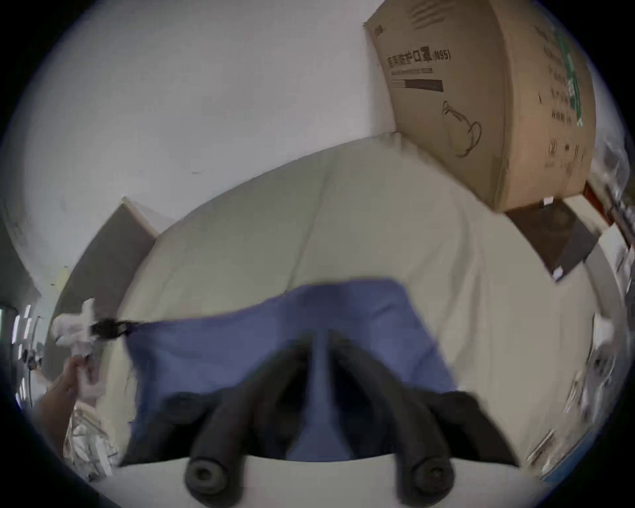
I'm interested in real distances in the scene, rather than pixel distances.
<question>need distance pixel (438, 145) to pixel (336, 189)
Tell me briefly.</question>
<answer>It comes to 12.2 inches.</answer>
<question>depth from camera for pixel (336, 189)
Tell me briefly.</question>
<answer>I'd estimate 18.6 inches.</answer>
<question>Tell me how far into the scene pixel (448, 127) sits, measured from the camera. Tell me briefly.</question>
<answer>Its depth is about 11.6 inches.</answer>
